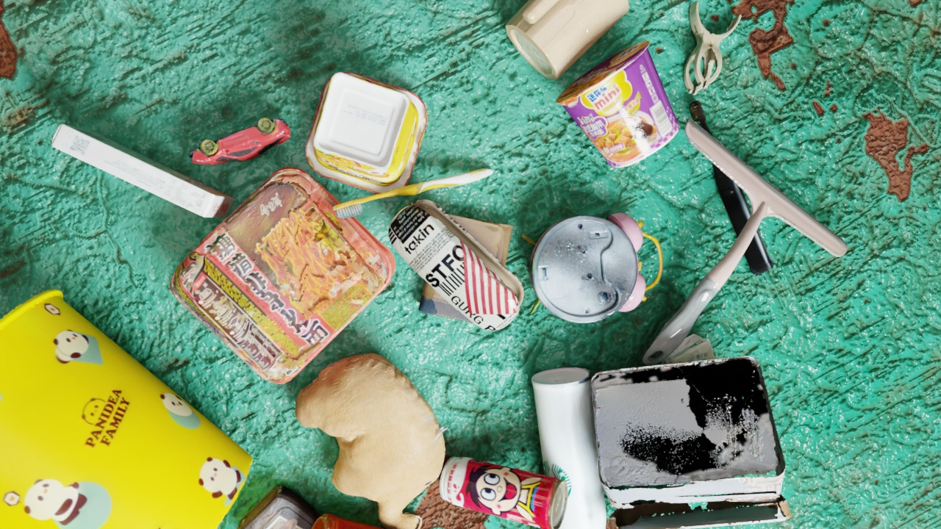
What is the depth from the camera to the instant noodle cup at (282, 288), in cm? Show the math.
Opposite edges: (227, 345), (354, 217)
Physical size across the line of sight ≈ 19.0 cm
Apparent size = √((354 - 227)² + (345 - 217)²) = 180 px
Focal length ≈ 670 px
Depth = focal length · physical size / apparent size = 670 · 19.0 / 180 = 70.7 cm
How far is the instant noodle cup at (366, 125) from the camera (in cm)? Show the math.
Opposite edges: (314, 117), (419, 150)
Physical size across the line of sight ≈ 11.1 cm
Apparent size = √((419 - 314)² + (150 - 117)²) = 110 px
Depth = focal length · physical size / apparent size = 670 · 11.1 / 110 = 67.6 cm
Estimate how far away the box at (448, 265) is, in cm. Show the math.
Opposite edges: (388, 234), (510, 234)
Physical size across the line of sight ≈ 13.0 cm
Apparent size = 510 - 388 = 122 px
Depth = focal length · physical size / apparent size = 670 · 13.0 / 122 = 71.4 cm
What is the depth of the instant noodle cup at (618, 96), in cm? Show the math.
Opposite edges: (557, 102), (649, 43)
Physical size across the line of sight ≈ 11.7 cm
Apparent size = √((649 - 557)² + (102 - 43)²) = 109 px
Depth = focal length · physical size / apparent size = 670 · 11.7 / 109 = 71.9 cm
